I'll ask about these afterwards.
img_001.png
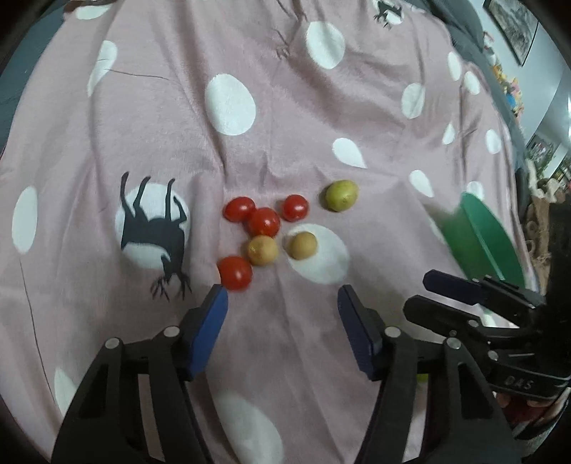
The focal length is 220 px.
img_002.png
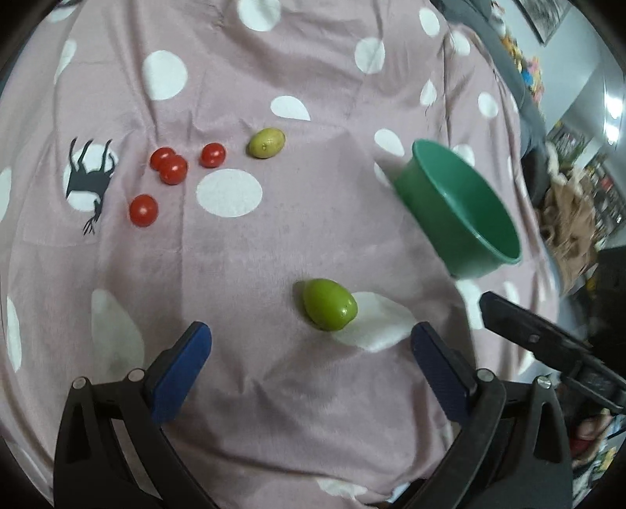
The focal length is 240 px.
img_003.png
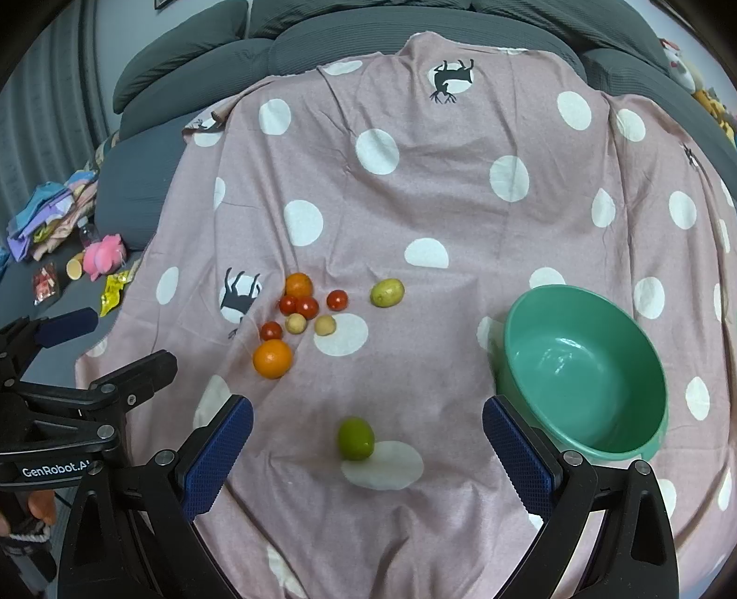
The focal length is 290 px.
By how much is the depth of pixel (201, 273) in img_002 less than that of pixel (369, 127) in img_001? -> 5.7 in
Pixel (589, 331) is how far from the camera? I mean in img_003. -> 11.0 in
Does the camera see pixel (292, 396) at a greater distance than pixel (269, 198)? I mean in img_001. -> No
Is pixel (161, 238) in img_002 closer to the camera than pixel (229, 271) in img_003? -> Yes
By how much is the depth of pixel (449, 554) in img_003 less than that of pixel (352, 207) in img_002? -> 4.0 in
